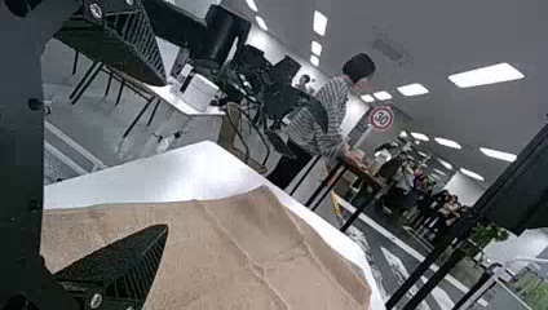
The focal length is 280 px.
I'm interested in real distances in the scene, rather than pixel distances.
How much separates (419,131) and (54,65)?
6960 millimetres

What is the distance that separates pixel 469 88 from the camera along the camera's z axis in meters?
3.952

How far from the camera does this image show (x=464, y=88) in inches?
158.74

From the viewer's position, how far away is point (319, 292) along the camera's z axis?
50.4 centimetres

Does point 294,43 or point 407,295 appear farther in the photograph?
point 294,43

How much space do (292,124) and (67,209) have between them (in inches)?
75.06

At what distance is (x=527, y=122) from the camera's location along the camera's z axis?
3.883 metres

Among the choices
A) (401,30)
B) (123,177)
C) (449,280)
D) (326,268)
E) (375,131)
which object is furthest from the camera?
(375,131)

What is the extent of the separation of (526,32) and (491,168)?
528.3 centimetres

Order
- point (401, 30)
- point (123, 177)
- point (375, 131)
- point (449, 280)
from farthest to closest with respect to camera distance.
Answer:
point (375, 131)
point (449, 280)
point (401, 30)
point (123, 177)

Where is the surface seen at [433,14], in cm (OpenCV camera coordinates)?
(167.8, -150.3, 300.2)

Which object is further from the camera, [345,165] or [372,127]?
[372,127]

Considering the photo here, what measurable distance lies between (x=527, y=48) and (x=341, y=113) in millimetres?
2077

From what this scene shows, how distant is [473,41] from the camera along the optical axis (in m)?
3.007

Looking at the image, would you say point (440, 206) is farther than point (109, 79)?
Yes

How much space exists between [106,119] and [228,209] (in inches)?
95.04

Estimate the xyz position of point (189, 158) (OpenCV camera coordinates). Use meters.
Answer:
(-0.212, 0.011, 0.670)

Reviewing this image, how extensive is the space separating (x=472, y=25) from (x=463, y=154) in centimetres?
498.2

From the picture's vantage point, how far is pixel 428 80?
4.500 meters

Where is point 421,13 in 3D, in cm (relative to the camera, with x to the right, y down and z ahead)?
(159.7, -156.1, 309.0)

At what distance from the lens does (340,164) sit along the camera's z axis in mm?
1945

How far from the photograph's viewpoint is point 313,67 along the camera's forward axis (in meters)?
6.574

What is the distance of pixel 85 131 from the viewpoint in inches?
83.42
